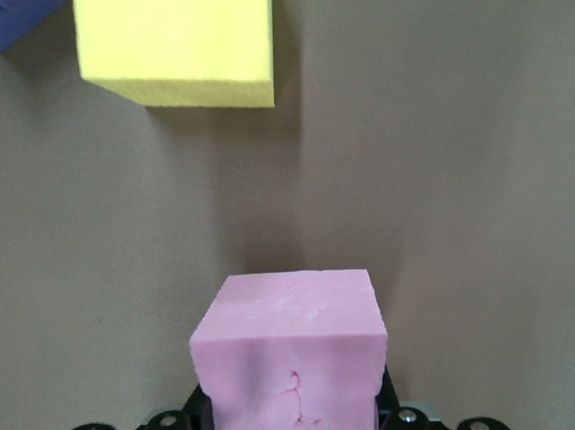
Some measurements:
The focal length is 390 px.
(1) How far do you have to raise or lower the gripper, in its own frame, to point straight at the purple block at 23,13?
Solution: up: 0.151 m
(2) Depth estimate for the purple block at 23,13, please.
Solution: 0.156 m
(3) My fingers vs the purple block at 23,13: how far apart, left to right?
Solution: left: 0.111 m
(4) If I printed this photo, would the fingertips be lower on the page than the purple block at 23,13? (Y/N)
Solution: Y
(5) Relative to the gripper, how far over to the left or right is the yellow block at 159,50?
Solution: left: 0.040 m
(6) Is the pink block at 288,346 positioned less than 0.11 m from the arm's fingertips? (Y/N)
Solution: Y
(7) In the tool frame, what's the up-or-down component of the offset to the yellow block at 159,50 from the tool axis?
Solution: up: 0.122 m
